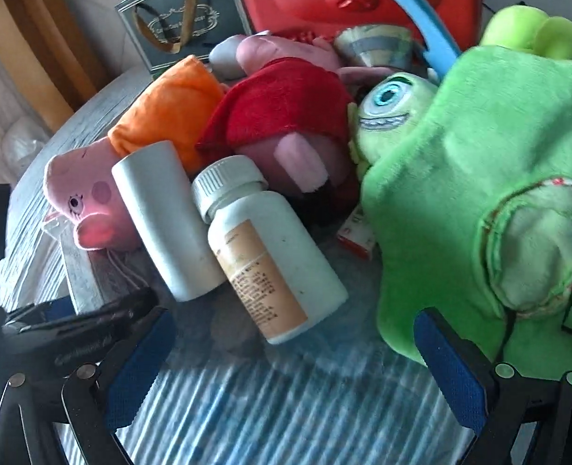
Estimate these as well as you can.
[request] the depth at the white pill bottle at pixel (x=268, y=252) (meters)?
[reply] Roughly 0.136 m
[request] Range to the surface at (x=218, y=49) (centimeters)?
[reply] Roughly 31.4 cm
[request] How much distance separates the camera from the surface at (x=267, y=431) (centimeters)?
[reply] Roughly 14.2 cm
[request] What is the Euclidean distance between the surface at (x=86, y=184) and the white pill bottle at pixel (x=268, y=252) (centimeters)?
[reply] Roughly 15.8 cm
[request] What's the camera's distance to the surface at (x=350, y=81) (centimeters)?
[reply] Roughly 18.7 cm
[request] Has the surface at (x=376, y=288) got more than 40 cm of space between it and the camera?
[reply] No
